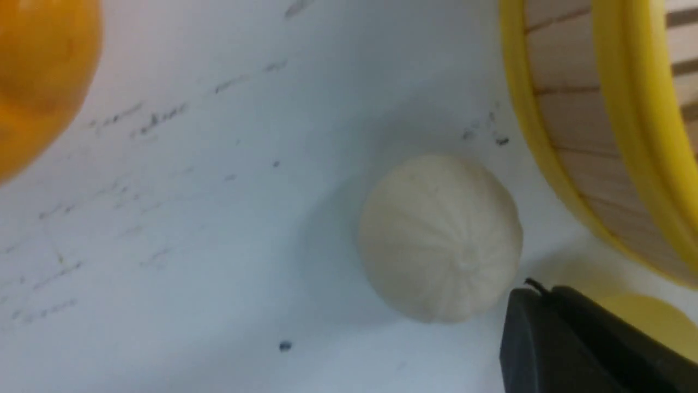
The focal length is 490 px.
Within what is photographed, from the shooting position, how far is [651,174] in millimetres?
119

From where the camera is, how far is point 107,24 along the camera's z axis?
152 millimetres

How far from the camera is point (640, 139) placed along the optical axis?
11.6cm

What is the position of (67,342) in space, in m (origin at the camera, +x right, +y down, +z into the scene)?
(-0.096, 0.047, 0.168)

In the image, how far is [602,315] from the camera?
10.3cm

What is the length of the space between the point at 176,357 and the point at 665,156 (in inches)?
6.28

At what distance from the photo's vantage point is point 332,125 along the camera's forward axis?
166 millimetres

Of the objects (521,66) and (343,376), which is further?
(343,376)

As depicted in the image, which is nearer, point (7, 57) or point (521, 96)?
point (7, 57)

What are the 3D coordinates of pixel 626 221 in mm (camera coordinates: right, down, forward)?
(84, 6, 152)

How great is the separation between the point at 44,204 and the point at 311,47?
0.100 metres

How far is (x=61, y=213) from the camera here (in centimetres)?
16.1

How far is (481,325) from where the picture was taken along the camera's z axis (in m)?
0.185

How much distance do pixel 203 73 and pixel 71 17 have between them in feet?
0.158

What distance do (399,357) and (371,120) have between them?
0.088 meters

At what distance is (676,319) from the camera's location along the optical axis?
0.551ft

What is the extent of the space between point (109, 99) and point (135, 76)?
0.43 inches

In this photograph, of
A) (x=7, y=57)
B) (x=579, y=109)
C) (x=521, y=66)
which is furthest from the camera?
(x=521, y=66)

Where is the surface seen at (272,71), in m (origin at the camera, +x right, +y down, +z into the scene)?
(-0.026, -0.043, 0.160)

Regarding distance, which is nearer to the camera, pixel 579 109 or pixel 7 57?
pixel 7 57

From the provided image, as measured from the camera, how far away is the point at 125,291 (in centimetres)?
16.7

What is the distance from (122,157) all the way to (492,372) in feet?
0.501

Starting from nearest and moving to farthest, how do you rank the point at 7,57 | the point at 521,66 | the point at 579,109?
1. the point at 7,57
2. the point at 579,109
3. the point at 521,66
